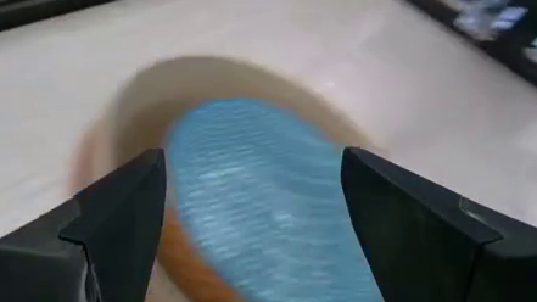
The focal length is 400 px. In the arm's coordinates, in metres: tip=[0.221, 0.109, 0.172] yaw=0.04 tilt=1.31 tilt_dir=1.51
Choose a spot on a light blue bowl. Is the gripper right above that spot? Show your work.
Light blue bowl: pixel (253, 160)
Where the gripper would land: (187, 277)
Gap right in the picture: about 0.026 m
Gap up in the picture: about 0.059 m
Picture right, in the arm's axes = (cos(yaw), sin(yaw)) = (cos(0.04), sin(0.04)) = (0.999, 0.040)
Picture up, in the arm's axes = (-sin(yaw), cos(yaw)) = (-0.040, 0.999)
Move = gap right * picture right + gap up * picture up = 0.026 * (0.999, 0.040) + 0.059 * (-0.040, 0.999) = (0.024, 0.060) m
New position = tip + move = (0.221, 0.109) + (0.024, 0.060) = (0.245, 0.169) m
Distance to move = sqrt(0.024^2 + 0.060^2) = 0.065 m
Lined up (within 0.02 m)? 0.065 >= 0.02, so no
